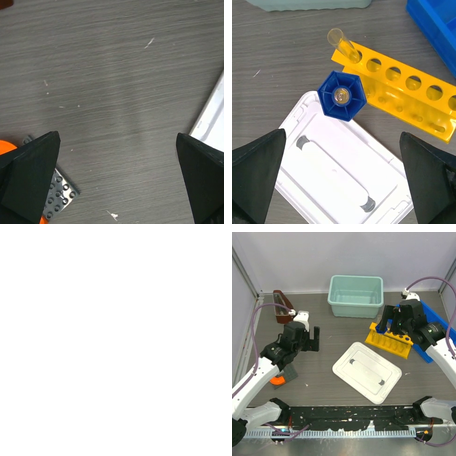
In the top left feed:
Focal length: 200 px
the grey studded plate at <56, 189> from gripper fingertips: 22.1 centimeters
